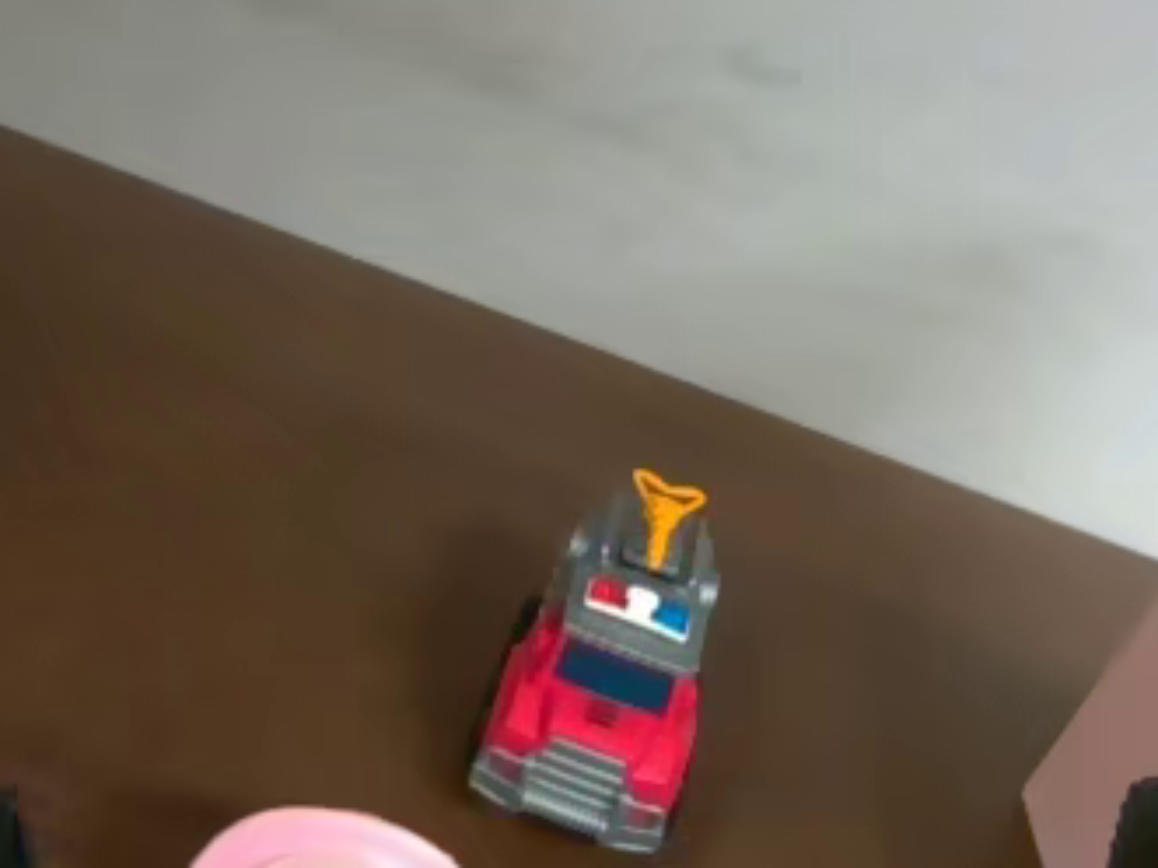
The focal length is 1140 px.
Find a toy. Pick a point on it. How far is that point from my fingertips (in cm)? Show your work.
Where the fingertips would meet: at (568, 845), depth ~ 9.5 cm
Toy: at (596, 701), depth ~ 31.2 cm
Forward = object depth - fingertip depth = 31.2 - 9.5 = 21.7 cm
Right of the fingertips ~ 0.5 cm
Down from the fingertips ~ 3.7 cm
Straight-line distance = sqrt(forward**2 + right**2 + down**2) = sqrt(21.7**2 + 0.5**2 + 3.7**2) = 22.0 cm
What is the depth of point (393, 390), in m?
0.528
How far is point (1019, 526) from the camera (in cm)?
61.0
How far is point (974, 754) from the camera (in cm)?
42.4
